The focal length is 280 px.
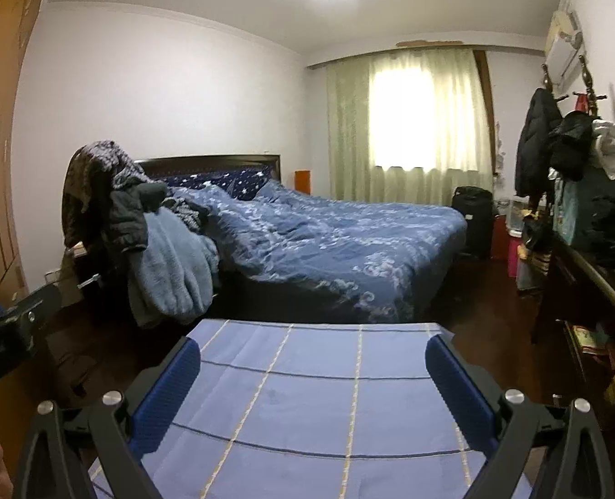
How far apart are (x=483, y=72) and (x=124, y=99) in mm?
3543

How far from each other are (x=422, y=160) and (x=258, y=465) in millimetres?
3257

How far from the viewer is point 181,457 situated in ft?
0.874

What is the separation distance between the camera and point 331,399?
39.1 centimetres

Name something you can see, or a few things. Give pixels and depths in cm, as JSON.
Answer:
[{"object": "blue quilt", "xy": [336, 247], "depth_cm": 96.4}, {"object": "blue checked cloth", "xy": [313, 411], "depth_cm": 36.7}]

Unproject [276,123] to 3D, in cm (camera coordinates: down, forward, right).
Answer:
(-151.9, 311.6, -37.7)

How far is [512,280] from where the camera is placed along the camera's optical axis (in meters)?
2.002

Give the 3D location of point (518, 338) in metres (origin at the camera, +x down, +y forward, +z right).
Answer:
(0.501, 1.207, 1.205)

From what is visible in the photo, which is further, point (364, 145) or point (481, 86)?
point (364, 145)

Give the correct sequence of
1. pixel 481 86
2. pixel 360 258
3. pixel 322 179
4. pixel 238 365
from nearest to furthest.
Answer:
pixel 238 365
pixel 360 258
pixel 481 86
pixel 322 179

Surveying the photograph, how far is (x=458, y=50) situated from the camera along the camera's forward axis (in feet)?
7.382

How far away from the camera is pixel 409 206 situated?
2124 mm

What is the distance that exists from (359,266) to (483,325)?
46.00 inches

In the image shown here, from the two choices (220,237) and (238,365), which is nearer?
(238,365)

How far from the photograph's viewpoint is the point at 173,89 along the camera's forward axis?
6.523ft

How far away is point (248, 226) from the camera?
101.2cm

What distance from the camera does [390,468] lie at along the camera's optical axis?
0.254 metres

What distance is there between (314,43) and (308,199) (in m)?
2.160
